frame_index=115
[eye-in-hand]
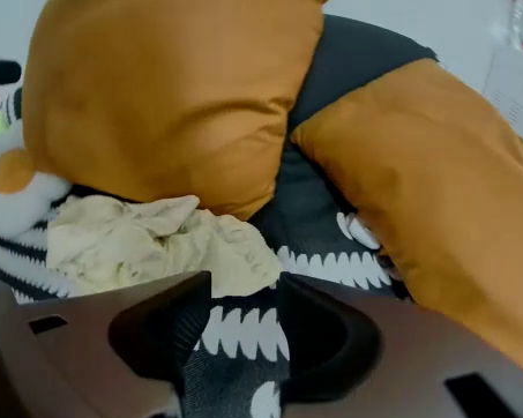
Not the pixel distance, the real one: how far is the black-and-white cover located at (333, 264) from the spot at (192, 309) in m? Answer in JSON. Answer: {"value_m": 0.170}
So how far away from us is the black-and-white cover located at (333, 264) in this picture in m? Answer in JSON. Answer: {"value_m": 0.200}
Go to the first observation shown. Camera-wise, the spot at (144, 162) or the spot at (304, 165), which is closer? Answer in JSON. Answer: {"value": "spot at (144, 162)"}
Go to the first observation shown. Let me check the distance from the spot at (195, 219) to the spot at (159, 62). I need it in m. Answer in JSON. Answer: {"value_m": 0.177}
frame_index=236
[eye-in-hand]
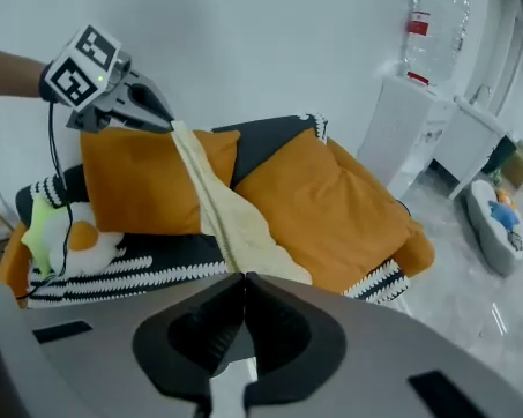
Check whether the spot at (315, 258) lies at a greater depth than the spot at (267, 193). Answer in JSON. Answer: {"value": false}
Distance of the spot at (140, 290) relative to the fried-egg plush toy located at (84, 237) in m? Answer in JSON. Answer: {"value_m": 0.318}
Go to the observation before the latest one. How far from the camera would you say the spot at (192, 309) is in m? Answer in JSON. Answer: {"value_m": 0.080}
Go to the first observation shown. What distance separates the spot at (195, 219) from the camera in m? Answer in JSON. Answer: {"value_m": 0.191}
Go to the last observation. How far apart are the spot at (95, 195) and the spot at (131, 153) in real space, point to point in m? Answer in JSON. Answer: {"value_m": 0.227}
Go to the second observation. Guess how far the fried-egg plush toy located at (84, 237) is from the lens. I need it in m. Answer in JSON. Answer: {"value_m": 0.487}
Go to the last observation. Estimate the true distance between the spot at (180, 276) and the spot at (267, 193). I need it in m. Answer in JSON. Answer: {"value_m": 0.406}
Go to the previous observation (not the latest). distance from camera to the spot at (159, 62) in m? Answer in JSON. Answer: {"value_m": 0.122}
